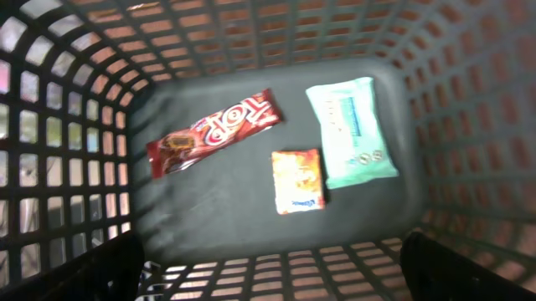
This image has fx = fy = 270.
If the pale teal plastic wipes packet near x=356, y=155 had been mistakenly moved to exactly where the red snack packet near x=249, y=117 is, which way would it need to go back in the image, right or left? Right
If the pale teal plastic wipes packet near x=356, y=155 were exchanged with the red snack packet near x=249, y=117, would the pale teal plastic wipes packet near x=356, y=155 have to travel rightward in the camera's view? No
